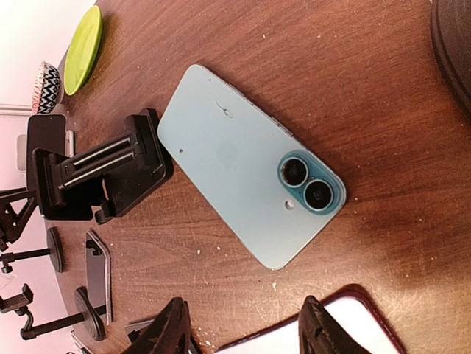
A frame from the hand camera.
| Euclidean distance to the green plate near 85,40 from fingertips (cm) | 43.9 |
